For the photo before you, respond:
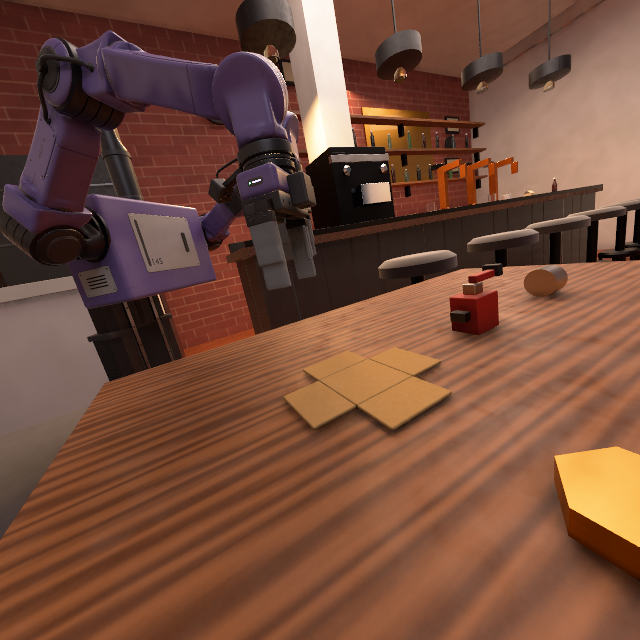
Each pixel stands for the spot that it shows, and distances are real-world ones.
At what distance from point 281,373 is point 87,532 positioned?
0.798ft

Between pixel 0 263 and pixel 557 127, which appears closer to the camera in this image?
pixel 0 263

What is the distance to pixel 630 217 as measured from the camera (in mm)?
4495

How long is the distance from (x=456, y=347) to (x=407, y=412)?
0.555ft

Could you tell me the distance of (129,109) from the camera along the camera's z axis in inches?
16.53

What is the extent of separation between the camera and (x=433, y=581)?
127mm

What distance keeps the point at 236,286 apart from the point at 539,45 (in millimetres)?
6877

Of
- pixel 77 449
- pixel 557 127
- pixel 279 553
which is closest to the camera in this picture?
pixel 279 553

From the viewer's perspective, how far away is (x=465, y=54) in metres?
5.05

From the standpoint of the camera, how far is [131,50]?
0.36m

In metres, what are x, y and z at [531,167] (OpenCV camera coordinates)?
(4.260, -3.072, 5.427)

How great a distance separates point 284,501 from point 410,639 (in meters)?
0.10

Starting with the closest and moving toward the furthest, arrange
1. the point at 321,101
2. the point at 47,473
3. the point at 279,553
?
1. the point at 279,553
2. the point at 47,473
3. the point at 321,101

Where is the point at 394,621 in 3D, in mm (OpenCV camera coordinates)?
(32, 131, 117)

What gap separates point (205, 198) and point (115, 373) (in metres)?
3.62

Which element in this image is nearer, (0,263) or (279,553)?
(279,553)

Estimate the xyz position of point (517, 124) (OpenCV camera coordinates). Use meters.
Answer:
(3.976, -3.936, 5.424)

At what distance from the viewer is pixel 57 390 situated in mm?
1293

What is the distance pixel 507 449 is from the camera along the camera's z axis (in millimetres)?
191

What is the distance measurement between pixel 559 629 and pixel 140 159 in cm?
453.6

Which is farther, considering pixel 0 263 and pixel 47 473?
pixel 0 263

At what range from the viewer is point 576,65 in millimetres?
4531

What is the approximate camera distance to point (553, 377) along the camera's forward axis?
26.0cm
